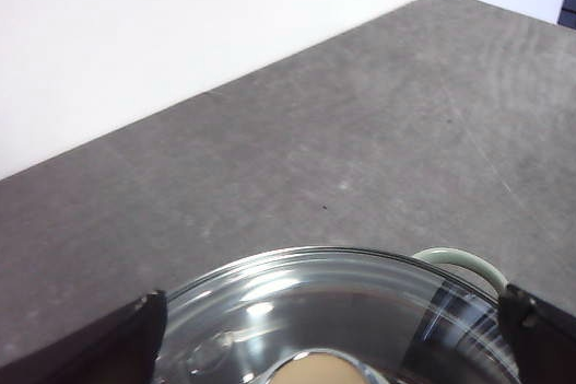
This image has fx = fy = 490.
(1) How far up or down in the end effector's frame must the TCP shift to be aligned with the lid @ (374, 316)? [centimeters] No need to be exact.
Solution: Down 9 centimeters
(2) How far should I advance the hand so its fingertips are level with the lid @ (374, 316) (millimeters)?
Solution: 136 millimeters
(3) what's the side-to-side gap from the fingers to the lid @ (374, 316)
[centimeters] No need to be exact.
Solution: Right 2 centimeters
